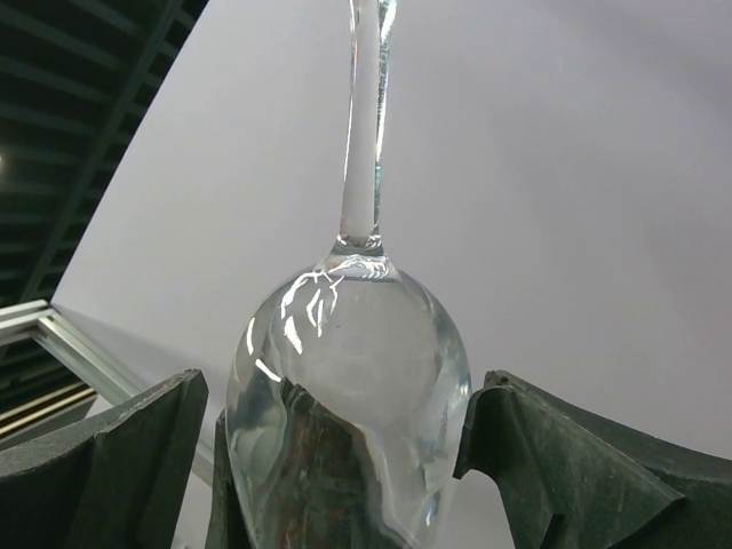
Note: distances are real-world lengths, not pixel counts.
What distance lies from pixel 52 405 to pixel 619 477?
3.863m

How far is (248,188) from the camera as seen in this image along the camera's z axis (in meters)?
0.552

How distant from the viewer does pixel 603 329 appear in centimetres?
48.7

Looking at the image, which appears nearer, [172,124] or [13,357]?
[172,124]

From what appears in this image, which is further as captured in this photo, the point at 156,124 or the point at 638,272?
the point at 156,124

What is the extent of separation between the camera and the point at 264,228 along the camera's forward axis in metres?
0.554

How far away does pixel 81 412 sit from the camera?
341.7 centimetres

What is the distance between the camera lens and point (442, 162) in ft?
1.646

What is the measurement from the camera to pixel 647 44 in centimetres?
44.5

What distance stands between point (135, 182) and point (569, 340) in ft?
1.693

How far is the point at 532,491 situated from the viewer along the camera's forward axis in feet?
0.354

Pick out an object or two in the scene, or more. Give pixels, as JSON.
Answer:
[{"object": "wine glass", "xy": [345, 378]}]

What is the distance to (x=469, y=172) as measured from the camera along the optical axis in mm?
497

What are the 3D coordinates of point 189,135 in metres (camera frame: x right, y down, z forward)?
(-0.202, -0.159, 0.561)

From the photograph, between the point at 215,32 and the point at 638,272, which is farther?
the point at 215,32

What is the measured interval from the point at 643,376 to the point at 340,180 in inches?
14.10

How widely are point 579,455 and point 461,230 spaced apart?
16.92 inches

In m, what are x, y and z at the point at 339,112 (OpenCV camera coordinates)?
(-0.028, -0.168, 0.517)
